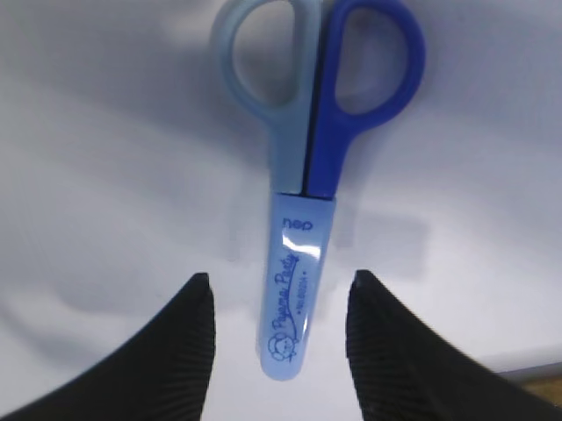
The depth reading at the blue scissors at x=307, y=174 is 4.9 inches.
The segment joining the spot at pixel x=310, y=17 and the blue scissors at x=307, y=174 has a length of 1.6 inches.
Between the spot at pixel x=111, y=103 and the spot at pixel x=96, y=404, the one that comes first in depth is the spot at pixel x=96, y=404.
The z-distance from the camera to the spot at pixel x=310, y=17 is 4.3 inches.
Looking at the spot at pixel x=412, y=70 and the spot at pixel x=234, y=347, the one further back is the spot at pixel x=234, y=347.
